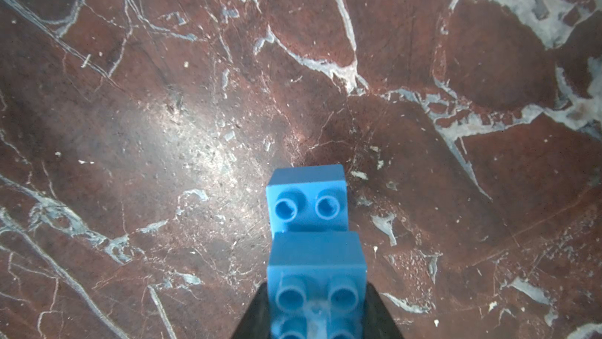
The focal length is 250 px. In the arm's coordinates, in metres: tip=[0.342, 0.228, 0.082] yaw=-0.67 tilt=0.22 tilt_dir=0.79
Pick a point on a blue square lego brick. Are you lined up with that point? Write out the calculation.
Blue square lego brick: at (317, 271)
Where the gripper would land: (316, 295)
Offset right in the picture ≈ 0.000 m
Offset up in the picture ≈ 0.019 m
Picture right, in the arm's axes = (cos(yaw), sin(yaw)) = (cos(-0.67), sin(-0.67)) = (0.784, -0.621)
Picture up, in the arm's axes = (-sin(yaw), cos(yaw)) = (0.621, 0.784)
Move = offset right × picture right + offset up × picture up = 0.000 × (0.784, -0.621) + 0.019 × (0.621, 0.784) = (0.012, 0.015) m
Goal = tip + move = (0.342, 0.228) + (0.012, 0.015) = (0.354, 0.243) m
Length of the move = √(0.012² + 0.015²) = 0.019 m
Lined up (within 0.02 m)? 0.019 < 0.02, so yes
